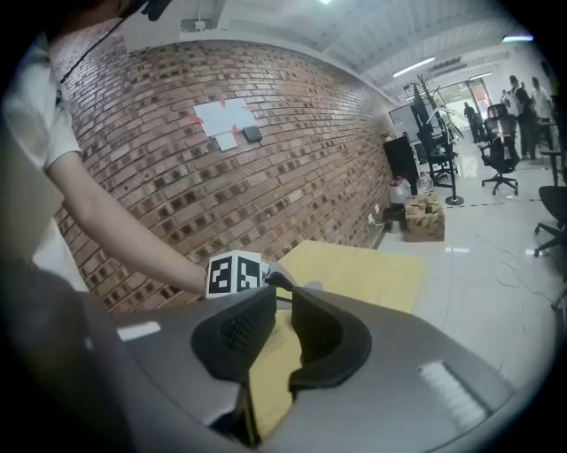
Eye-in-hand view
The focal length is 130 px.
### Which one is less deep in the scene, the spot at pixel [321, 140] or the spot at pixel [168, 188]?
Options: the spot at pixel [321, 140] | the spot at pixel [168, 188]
the spot at pixel [168, 188]

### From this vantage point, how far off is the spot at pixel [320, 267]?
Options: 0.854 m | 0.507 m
0.507 m

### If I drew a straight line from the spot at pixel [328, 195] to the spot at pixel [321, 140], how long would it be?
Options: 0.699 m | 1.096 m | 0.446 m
0.446 m

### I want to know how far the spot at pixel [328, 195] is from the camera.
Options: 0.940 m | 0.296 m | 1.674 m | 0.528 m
0.940 m

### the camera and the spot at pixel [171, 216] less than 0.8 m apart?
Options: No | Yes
Yes

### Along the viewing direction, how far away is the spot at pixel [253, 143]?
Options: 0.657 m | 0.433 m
0.657 m

